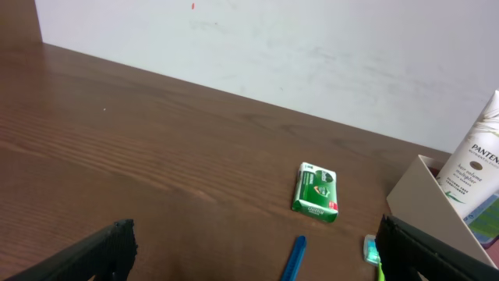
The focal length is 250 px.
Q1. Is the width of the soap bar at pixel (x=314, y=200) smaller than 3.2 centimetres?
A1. no

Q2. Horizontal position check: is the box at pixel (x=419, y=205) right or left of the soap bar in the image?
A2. right

